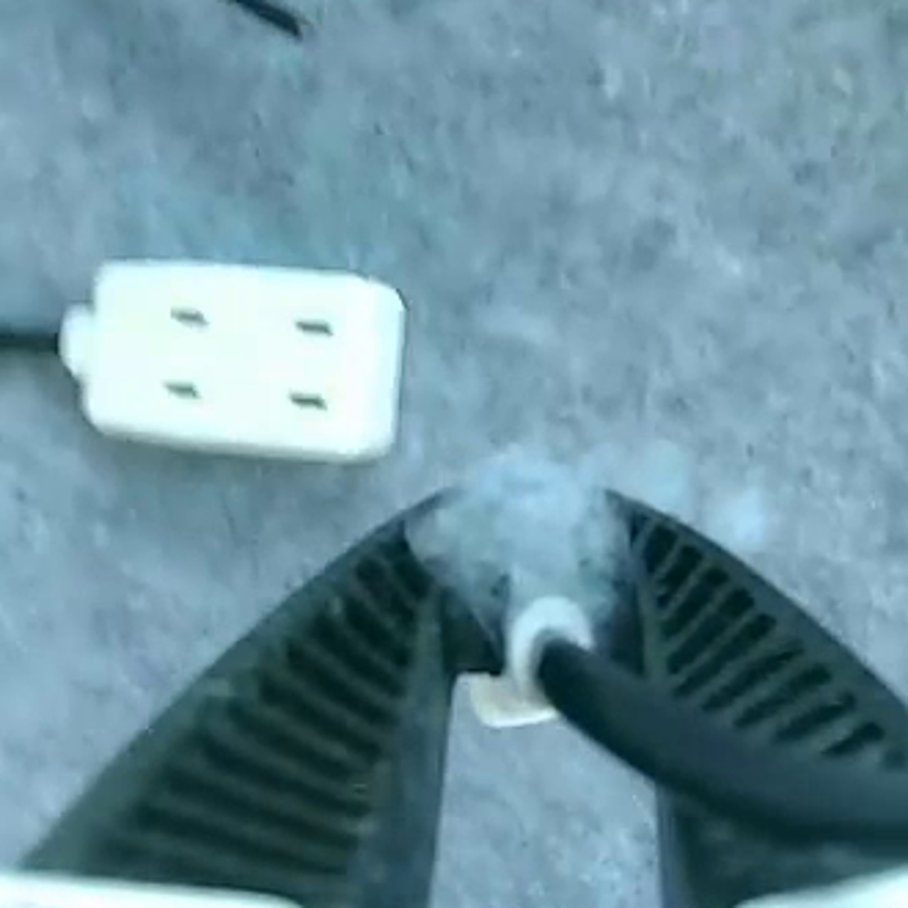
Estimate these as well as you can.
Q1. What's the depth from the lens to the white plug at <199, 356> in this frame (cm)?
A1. The estimated depth of the white plug at <199, 356> from the camera is 20.5 cm.

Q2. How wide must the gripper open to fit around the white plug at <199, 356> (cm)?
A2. The estimated width of the white plug at <199, 356> is 3.1 cm.

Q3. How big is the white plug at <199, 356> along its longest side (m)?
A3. The object referred to as the white plug at <199, 356> is roughly 0.058 m long.

